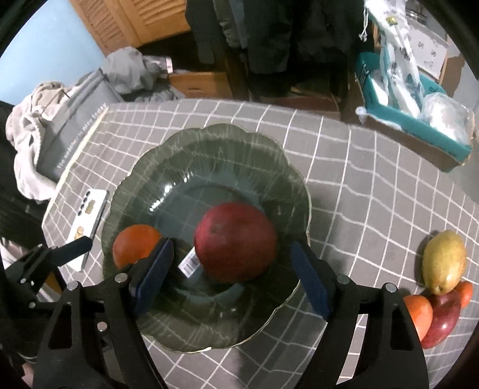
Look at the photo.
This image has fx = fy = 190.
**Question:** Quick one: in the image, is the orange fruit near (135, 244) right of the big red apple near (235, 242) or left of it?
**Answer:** left

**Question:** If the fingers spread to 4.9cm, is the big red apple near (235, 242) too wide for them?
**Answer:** Yes

